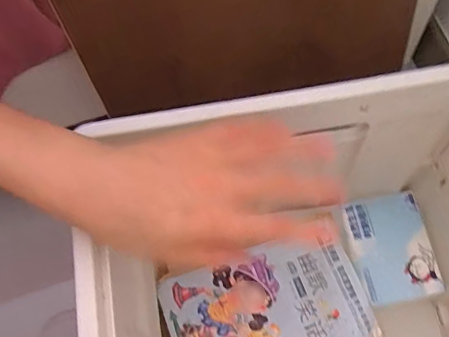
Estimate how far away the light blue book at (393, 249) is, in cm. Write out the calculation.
Edges: (374, 197), (407, 302)
Actual size ~ 12.8 cm
Apparent size = sqrt((407 - 374)**2 + (302 - 197)**2) = 110 px
Focal length ~ 450 px
Depth = focal length * actual size / apparent size = 450 * 12.8 / 110 = 52.4 cm
